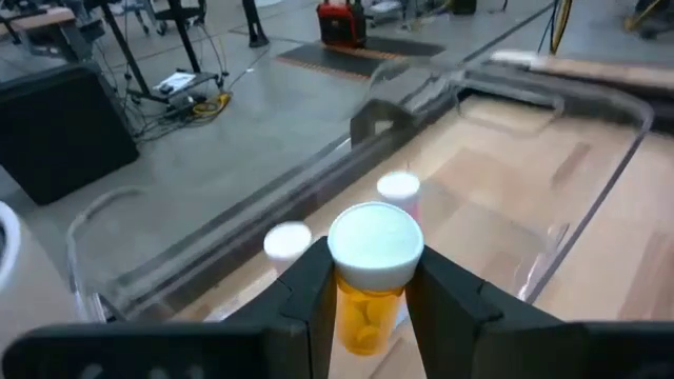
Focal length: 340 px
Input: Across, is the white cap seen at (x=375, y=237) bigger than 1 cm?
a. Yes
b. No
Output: a. Yes
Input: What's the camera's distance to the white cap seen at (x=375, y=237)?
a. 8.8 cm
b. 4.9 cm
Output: a. 8.8 cm
